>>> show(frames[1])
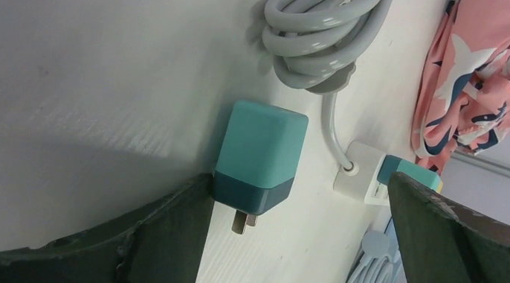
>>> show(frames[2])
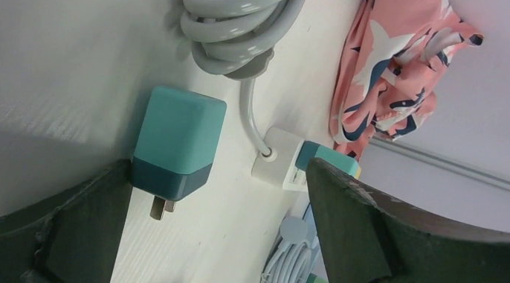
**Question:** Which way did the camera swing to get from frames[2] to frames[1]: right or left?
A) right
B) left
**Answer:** B) left

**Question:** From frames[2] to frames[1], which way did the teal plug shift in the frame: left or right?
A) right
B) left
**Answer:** A) right

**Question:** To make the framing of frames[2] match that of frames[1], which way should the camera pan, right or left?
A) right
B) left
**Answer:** B) left

